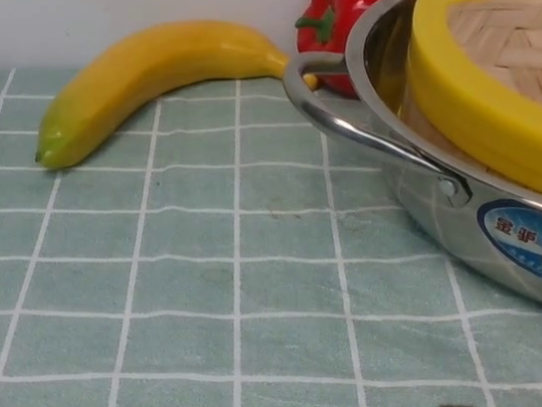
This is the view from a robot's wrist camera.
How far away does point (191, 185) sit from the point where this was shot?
Around 17.8 in.
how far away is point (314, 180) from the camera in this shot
Around 18.1 in.
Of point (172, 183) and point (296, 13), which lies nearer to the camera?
Point (172, 183).
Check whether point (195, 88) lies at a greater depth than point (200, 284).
Yes.
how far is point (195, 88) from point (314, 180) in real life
Around 4.7 in.
